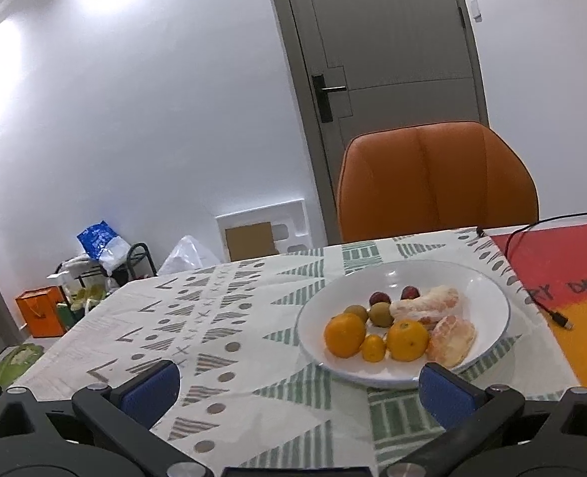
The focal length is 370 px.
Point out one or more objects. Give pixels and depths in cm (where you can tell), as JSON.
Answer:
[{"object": "patterned tablecloth", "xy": [232, 344], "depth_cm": 40.8}, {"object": "black cable", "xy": [561, 321]}, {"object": "white bowl", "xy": [494, 299], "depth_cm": 32.4}, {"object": "orange chair", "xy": [434, 178], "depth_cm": 83.2}, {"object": "small kumquat", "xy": [373, 348], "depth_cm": 32.2}, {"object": "grey door", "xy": [387, 33], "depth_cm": 152.9}]

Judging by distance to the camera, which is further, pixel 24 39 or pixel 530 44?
pixel 24 39

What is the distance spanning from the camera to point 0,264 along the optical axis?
2.215 meters

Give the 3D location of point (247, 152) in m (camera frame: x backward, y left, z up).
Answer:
(-1.812, 0.228, 0.427)

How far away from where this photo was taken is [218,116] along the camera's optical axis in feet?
5.796

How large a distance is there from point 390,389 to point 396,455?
70 millimetres

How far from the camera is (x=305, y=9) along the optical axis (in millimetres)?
1539

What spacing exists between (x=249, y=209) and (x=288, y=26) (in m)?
0.938

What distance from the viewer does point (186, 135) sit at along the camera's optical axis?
1.819m

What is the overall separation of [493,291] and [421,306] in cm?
7.8

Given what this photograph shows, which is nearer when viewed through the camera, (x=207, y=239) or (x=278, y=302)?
(x=278, y=302)

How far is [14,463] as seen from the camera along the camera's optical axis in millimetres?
44

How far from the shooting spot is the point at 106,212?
202.2cm

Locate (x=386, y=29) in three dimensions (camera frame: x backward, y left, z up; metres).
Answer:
(-1.522, -0.423, 0.985)

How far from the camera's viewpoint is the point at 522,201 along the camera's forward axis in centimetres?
73.4

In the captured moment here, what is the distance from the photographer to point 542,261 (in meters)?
0.434

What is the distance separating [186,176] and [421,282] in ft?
5.522
